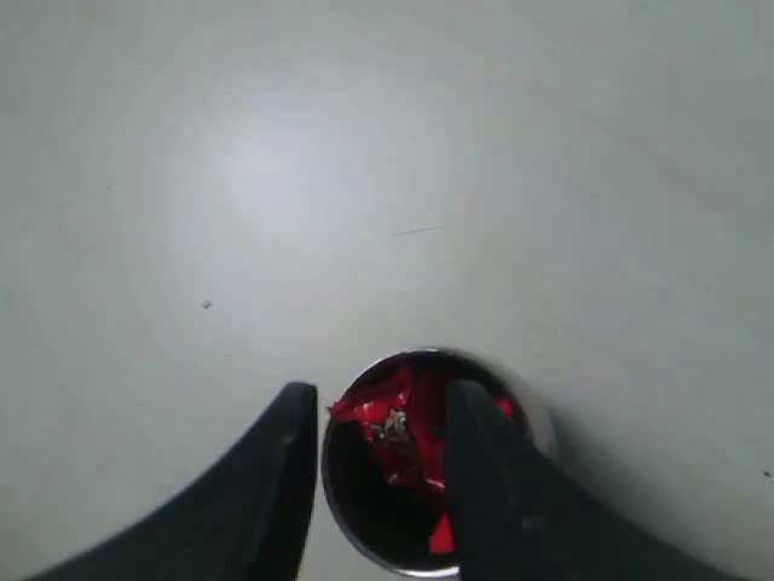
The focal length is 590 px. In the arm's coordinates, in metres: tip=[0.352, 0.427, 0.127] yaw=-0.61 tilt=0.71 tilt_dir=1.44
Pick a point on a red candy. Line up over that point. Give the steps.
Red candy: pixel (394, 426)
Where the gripper would land: (500, 426)
Offset right in the image ≈ -0.020 m
Offset up in the image ≈ -0.001 m
Image right, in the arm's axes = (cos(yaw), sin(yaw)) = (cos(-0.61), sin(-0.61)) = (0.820, -0.573)
Image up, in the arm's axes = (-sin(yaw), cos(yaw)) = (0.573, 0.820)
Move = offset right × image right + offset up × image up = -0.020 × (0.820, -0.573) + (-0.001) × (0.573, 0.820) = (-0.017, 0.011) m
Goal = tip + move = (0.352, 0.427) + (-0.017, 0.011) = (0.335, 0.438) m
Length of the move = √((-0.017)² + 0.011²) = 0.02025 m
Lined up to begin with (within 0.02 m)? 0.02025 ≥ 0.02, so no
